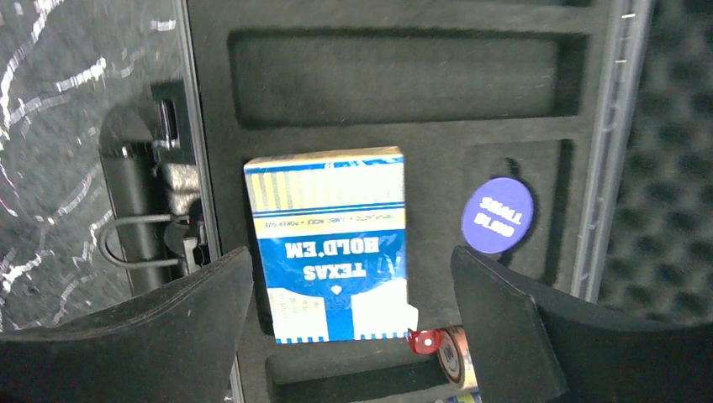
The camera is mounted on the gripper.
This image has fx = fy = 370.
Current distance from fingertips to the foam tray at (449, 79)? about 107 mm
